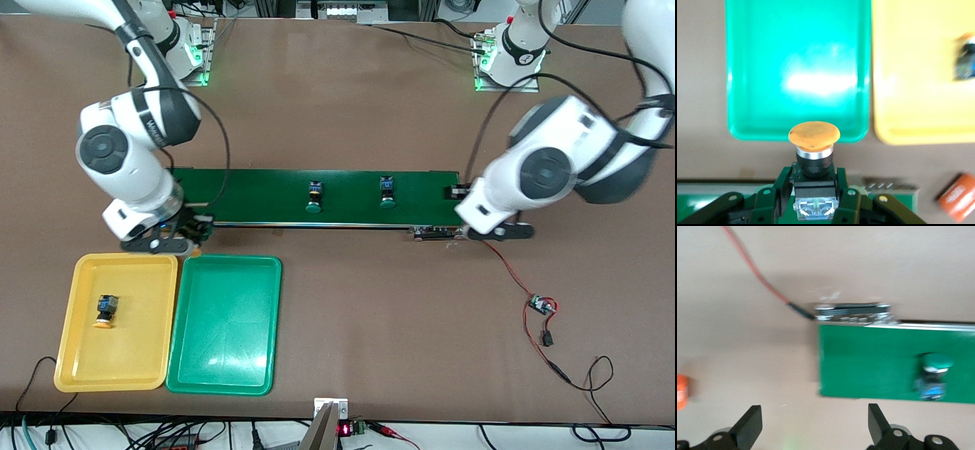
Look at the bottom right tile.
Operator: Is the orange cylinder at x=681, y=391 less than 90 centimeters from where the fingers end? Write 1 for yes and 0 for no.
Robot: 1
